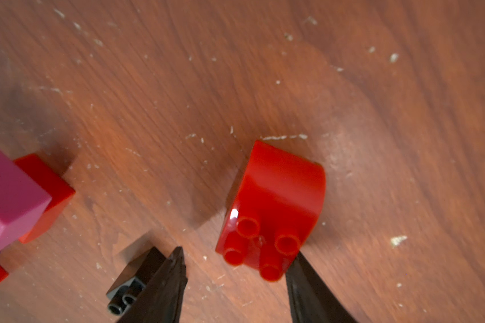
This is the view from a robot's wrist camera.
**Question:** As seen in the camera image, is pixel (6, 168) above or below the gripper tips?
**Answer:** Pixel (6, 168) appears above the gripper tips in the camera image.

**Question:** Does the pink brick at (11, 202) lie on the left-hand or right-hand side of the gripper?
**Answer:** Left!

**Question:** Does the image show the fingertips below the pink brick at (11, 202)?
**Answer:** Yes.

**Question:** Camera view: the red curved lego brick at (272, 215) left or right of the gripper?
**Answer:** I'd say right.

